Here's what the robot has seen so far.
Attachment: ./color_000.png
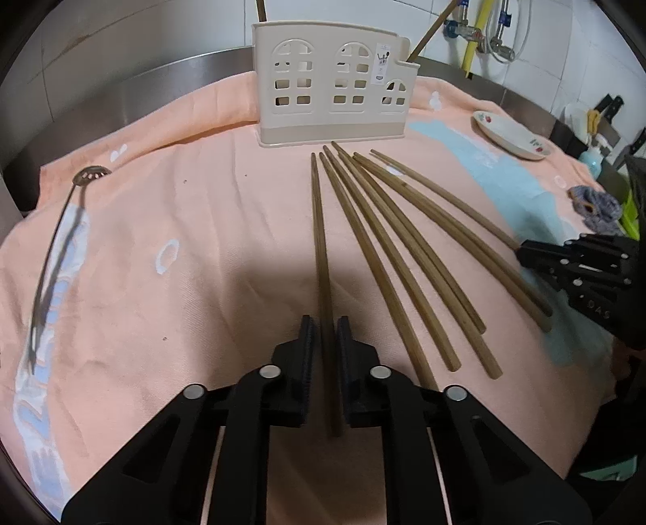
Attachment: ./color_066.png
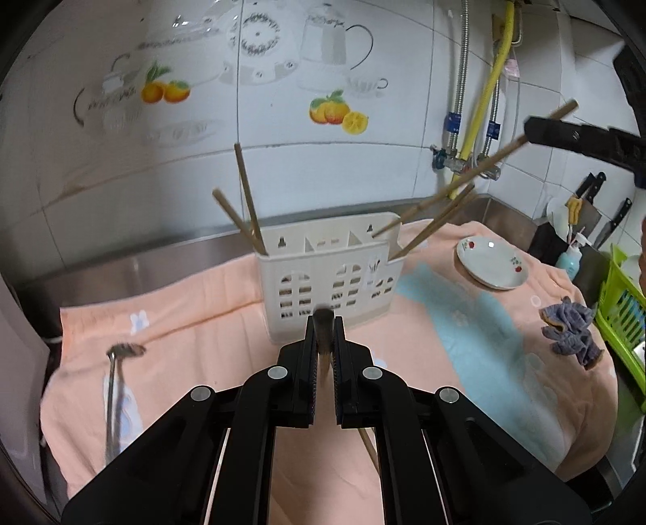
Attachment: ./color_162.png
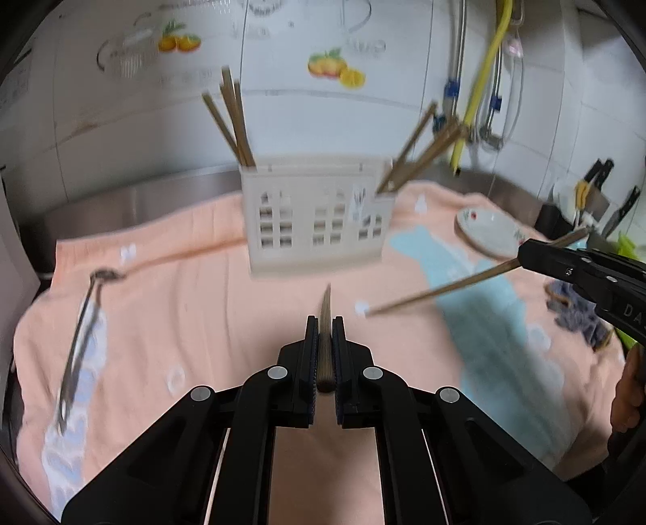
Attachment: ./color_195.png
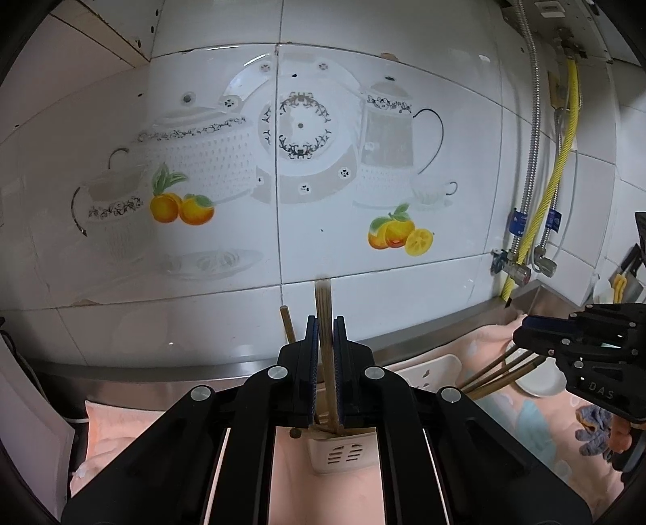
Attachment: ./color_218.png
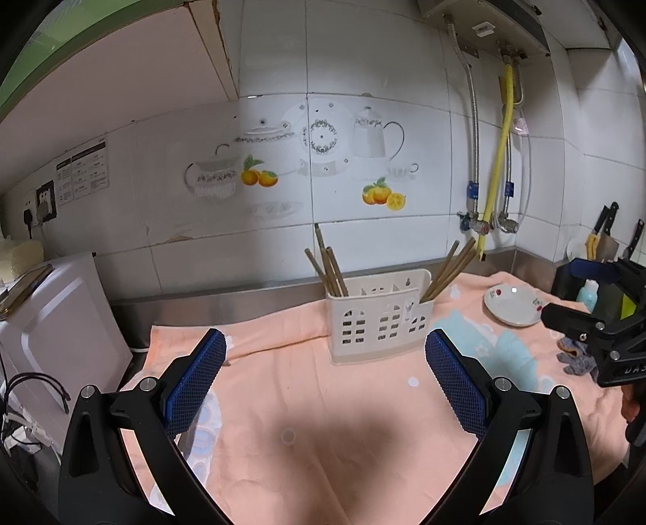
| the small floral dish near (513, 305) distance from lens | 51.1 centimetres |
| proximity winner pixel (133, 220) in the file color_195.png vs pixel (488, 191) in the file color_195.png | Pixel (133, 220) in the file color_195.png |
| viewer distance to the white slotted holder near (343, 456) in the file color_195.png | 21.5 centimetres |
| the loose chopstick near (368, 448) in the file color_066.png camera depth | 20.6 centimetres |
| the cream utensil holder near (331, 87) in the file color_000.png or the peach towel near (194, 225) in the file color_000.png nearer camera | The peach towel |
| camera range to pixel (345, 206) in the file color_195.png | 25.2 centimetres |
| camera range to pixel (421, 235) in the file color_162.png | 44.3 centimetres |
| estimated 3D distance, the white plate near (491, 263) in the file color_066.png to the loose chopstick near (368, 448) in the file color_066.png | 47.9 centimetres |
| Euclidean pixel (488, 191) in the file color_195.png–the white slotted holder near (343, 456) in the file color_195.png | 40.6 centimetres |
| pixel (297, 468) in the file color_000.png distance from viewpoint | 8.1 centimetres |
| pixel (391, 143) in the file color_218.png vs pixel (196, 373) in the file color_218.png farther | Pixel (391, 143) in the file color_218.png |
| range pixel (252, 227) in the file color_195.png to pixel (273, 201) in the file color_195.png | 3.3 centimetres |
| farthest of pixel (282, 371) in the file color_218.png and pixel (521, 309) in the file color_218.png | Pixel (521, 309) in the file color_218.png |
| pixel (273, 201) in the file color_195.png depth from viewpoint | 22.7 centimetres |
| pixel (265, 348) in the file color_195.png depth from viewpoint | 29.8 centimetres |
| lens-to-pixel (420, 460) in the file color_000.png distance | 4.0 centimetres |
